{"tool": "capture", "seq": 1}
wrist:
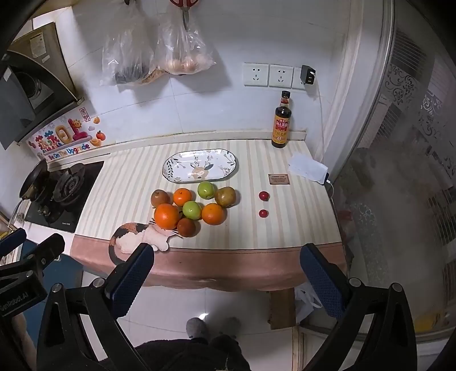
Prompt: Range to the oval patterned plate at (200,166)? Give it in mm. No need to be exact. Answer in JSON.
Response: {"result_mm": 638}

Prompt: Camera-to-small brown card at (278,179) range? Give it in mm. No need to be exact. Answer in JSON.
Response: {"result_mm": 594}

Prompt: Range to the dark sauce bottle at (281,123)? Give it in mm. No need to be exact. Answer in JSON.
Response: {"result_mm": 589}

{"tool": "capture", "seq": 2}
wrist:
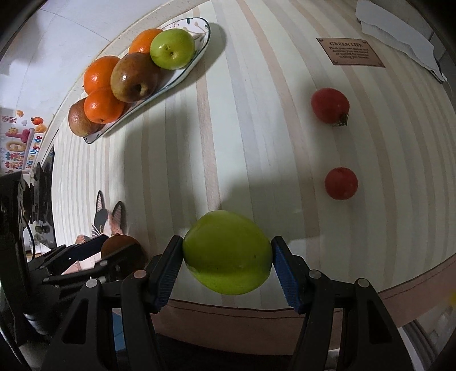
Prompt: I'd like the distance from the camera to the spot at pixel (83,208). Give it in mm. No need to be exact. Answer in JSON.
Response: {"result_mm": 255}

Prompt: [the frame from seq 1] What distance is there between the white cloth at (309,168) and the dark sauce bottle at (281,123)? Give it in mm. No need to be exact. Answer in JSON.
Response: {"result_mm": 196}

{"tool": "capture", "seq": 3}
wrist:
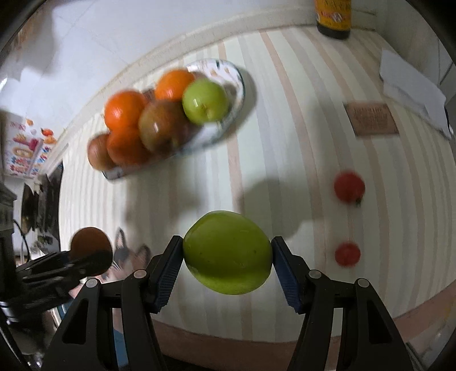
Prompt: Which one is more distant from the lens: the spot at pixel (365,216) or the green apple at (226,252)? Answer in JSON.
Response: {"result": "spot at pixel (365,216)"}

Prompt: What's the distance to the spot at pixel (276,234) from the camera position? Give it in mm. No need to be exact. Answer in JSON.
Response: {"result_mm": 167}

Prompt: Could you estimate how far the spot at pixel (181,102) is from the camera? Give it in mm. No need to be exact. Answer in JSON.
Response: {"result_mm": 176}

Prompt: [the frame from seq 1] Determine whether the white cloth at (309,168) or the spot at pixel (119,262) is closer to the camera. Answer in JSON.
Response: {"result": "spot at pixel (119,262)"}

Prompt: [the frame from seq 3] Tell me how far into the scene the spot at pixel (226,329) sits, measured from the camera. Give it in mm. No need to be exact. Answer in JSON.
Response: {"result_mm": 167}

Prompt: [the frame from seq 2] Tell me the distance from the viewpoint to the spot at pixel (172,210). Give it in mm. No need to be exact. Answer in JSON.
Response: {"result_mm": 171}

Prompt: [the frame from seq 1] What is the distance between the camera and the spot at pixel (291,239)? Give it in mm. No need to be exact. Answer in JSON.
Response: {"result_mm": 469}

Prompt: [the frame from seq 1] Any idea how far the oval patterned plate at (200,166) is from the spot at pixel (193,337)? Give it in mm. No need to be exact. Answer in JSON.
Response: {"result_mm": 988}

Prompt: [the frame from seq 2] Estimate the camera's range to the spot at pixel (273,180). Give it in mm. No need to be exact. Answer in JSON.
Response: {"result_mm": 137}

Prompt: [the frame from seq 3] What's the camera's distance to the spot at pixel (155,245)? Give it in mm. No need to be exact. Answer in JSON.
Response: {"result_mm": 216}

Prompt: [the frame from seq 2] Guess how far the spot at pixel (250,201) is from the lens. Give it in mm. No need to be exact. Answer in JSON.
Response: {"result_mm": 144}

